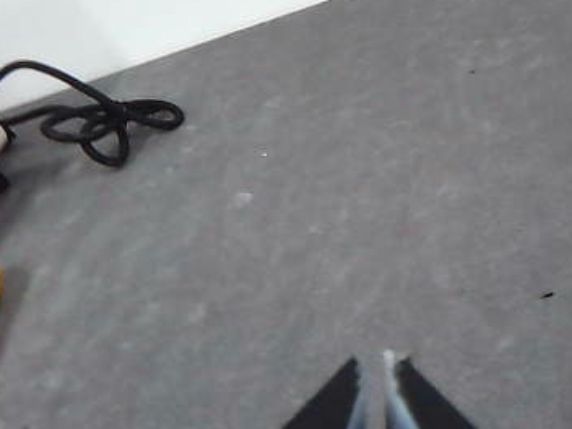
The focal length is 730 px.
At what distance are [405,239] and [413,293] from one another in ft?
0.14

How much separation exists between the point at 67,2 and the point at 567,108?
557 mm

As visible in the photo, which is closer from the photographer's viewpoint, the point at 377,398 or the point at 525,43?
the point at 377,398

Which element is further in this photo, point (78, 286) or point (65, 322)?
point (78, 286)

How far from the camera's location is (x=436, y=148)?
17.04 inches

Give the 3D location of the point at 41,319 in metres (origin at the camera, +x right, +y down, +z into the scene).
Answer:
(-0.139, 0.060, 0.443)

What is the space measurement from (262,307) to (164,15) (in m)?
0.51

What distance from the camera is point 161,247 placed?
1.512ft

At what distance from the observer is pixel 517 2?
574mm

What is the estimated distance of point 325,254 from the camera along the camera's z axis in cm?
38.6

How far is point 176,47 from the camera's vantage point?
81.0 centimetres

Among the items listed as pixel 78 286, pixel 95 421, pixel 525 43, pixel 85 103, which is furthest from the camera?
pixel 85 103

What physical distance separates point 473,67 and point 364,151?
112 mm

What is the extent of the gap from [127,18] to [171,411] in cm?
55.8

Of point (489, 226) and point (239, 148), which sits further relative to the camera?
point (239, 148)

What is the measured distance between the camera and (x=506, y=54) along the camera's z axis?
0.50 m

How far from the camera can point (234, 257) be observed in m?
0.42

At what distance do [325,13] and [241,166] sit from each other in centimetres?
28.2

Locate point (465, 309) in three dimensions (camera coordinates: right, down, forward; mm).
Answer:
(77, 41, 310)

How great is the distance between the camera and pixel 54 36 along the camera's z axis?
80.8 cm

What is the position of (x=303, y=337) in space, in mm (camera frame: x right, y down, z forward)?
(8, 57, 338)

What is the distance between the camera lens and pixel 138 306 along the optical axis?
16.34 inches

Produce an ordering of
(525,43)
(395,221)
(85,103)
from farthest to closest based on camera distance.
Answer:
(85,103) → (525,43) → (395,221)
